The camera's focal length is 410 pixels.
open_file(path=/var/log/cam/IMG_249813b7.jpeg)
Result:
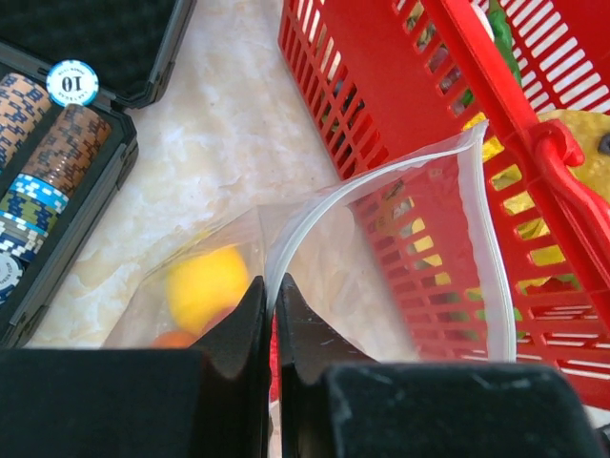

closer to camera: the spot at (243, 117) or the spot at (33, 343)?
spot at (33, 343)
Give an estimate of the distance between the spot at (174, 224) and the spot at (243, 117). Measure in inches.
5.4
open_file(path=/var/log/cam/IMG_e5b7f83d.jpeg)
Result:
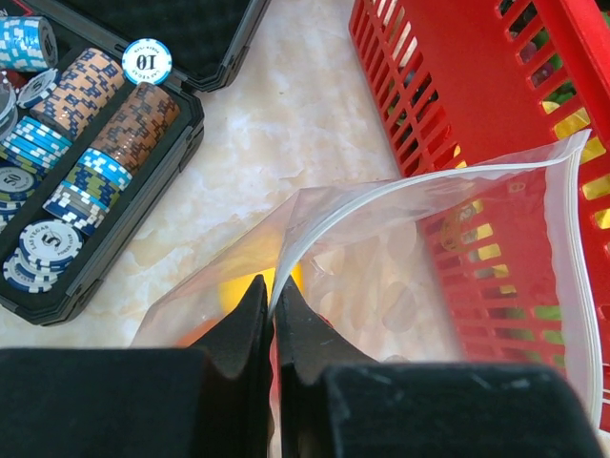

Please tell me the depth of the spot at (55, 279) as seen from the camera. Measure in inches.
10.9
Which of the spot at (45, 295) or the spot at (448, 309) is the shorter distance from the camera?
spot at (45, 295)
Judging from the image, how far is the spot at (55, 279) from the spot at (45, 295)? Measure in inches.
0.5
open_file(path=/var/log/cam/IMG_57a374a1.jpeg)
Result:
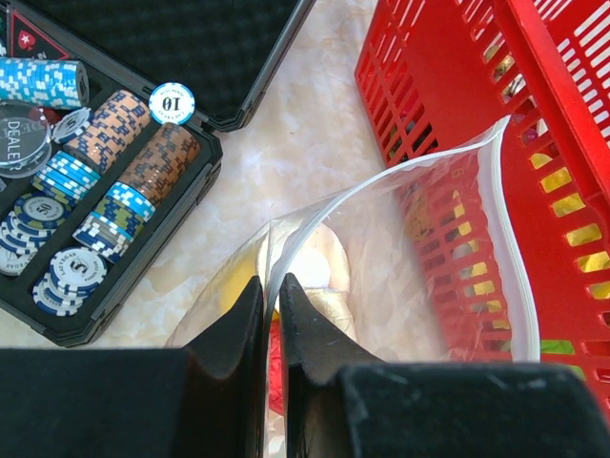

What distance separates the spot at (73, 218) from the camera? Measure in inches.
12.0
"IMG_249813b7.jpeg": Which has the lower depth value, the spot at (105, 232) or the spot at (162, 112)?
spot at (105, 232)
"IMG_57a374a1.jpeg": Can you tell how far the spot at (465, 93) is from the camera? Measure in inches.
11.7
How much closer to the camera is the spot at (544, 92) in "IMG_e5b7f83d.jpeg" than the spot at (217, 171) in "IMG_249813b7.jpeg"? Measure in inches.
7.1
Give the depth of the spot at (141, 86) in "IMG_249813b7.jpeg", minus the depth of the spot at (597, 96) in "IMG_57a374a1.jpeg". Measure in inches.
-6.2
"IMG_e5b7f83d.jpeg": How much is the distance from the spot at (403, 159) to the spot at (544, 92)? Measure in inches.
6.9
